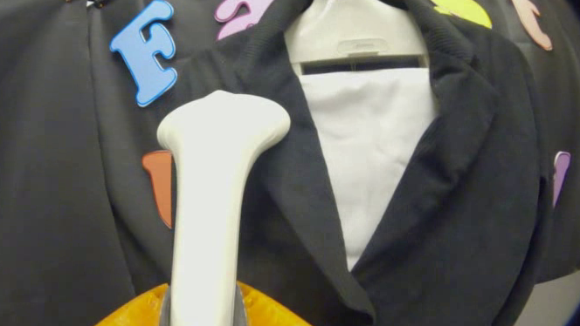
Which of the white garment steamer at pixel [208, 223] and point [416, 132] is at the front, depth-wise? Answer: The white garment steamer at pixel [208, 223].
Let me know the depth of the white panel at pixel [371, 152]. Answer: About 0.237m.
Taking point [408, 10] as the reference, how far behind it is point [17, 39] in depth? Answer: About 0.215m.
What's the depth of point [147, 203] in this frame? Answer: About 0.760m.
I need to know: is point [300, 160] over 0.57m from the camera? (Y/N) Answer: N.
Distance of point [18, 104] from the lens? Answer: About 0.479m.
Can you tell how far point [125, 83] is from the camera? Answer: About 0.755m.
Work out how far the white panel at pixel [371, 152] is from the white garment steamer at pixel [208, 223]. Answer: About 0.165m.
